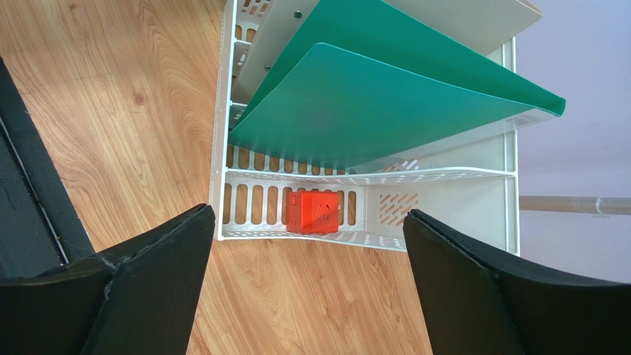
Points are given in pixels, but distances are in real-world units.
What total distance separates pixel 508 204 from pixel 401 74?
0.680 ft

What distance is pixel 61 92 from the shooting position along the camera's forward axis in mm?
382

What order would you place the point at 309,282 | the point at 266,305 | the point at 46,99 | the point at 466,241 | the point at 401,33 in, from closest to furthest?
the point at 466,241 → the point at 401,33 → the point at 46,99 → the point at 266,305 → the point at 309,282

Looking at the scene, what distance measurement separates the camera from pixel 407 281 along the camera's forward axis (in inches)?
23.33

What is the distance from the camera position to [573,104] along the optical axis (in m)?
0.520

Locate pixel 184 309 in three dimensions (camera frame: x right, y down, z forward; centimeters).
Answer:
(-4.6, 4.8, 11.4)

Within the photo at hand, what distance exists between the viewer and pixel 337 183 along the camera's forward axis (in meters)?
0.520

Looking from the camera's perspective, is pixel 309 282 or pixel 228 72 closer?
pixel 228 72

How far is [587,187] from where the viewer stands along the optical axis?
1.781 feet

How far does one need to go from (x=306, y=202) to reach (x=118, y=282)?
0.369 metres

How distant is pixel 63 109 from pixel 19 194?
0.109 metres

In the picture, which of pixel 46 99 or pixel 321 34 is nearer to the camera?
pixel 321 34

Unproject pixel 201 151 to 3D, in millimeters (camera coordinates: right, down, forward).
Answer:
(-156, -35, 449)

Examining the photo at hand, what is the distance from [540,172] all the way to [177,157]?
64.2 centimetres

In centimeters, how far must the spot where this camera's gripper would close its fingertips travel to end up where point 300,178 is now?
33.6

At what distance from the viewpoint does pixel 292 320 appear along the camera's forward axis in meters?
0.489

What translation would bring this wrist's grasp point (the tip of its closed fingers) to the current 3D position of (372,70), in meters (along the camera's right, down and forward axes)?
(0.039, -0.084, 0.051)

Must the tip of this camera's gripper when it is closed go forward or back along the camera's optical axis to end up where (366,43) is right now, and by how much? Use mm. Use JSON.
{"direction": "forward", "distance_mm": 81}

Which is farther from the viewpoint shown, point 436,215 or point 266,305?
point 266,305

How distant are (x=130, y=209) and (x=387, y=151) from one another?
1.111ft

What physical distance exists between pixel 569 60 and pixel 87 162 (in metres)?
0.720

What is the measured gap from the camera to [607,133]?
49.6 centimetres

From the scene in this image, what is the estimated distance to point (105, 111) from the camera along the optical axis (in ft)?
1.315

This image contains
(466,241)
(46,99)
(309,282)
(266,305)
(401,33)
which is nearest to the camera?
(466,241)

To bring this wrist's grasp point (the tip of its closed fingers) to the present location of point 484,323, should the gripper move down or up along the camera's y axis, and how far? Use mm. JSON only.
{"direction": "down", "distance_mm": 20}

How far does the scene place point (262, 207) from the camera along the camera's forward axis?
1.569ft

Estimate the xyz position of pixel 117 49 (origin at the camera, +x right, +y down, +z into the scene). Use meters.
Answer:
(-0.253, -0.166, 0.411)
